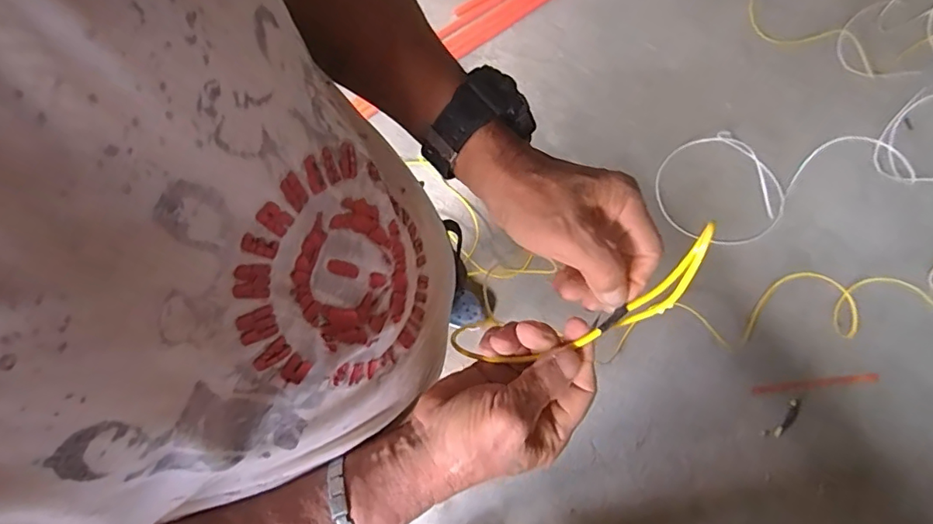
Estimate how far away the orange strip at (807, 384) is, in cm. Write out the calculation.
Endpoints: (752, 391), (878, 376)
Real size ~ 30.0 cm
Size in pixels = sqrt((878 - 752)**2 + (391 - 376)**2) = 127 px
Focal length ~ 530 px
Distance = focal length * real size / size in pixels = 530 * 30.0 / 127 = 125.2 cm
